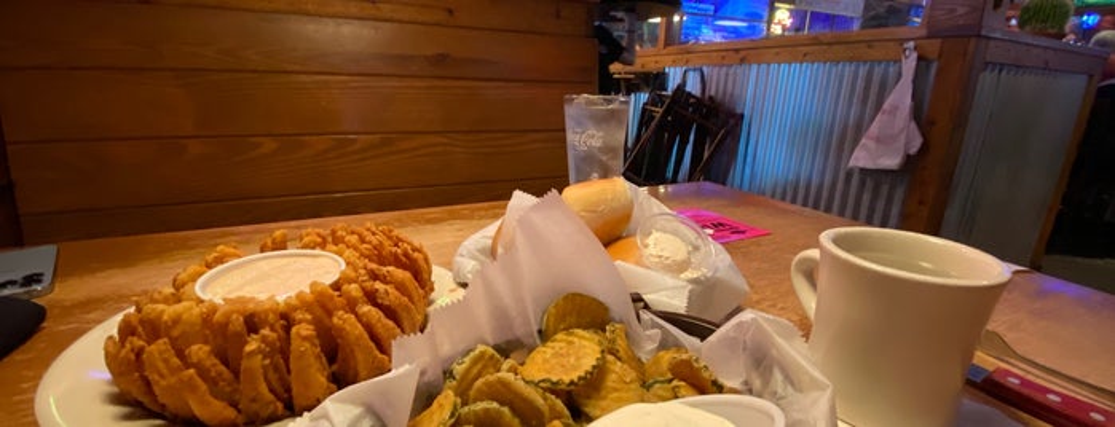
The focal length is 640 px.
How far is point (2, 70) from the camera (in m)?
1.10
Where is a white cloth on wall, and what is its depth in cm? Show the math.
Location: (892, 125)
Edge pixels: (876, 168), (913, 42)
Span in the image = √((913 - 876)² + (168 - 42)²) = 131 px
True span ≈ 36.0 cm
Depth = focal length · true span / span in the image = 640 · 36.0 / 131 = 175.9 cm
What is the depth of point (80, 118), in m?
1.17
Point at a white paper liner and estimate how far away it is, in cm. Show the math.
Location: (638, 279)
Edge pixels: (472, 235), (747, 289)
Span in the image = √((747 - 472)² + (289 - 235)²) = 280 px
True span ≈ 24.4 cm
Depth = focal length · true span / span in the image = 640 · 24.4 / 280 = 55.8 cm
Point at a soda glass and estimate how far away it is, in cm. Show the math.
Location: (595, 136)
Edge pixels: (592, 179), (597, 96)
Span in the image = √((597 - 592)² + (179 - 96)²) = 83 px
True span ≈ 10.4 cm
Depth = focal length · true span / span in the image = 640 · 10.4 / 83 = 80.2 cm
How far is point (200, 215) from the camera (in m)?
1.32
